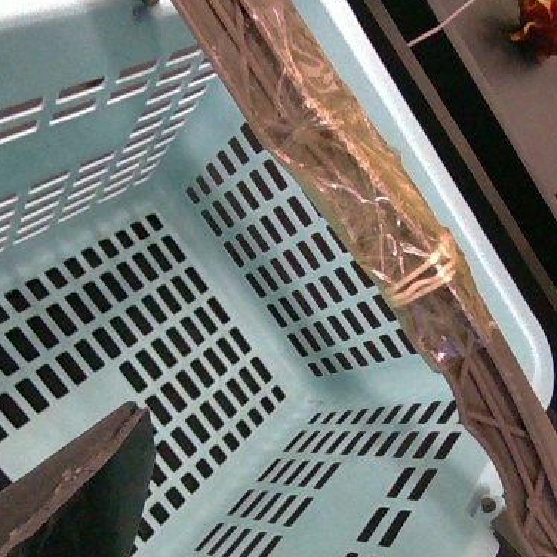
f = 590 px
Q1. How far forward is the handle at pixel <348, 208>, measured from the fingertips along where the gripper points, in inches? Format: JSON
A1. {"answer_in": 0.9}

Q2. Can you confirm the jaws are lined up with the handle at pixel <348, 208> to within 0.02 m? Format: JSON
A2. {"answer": false}

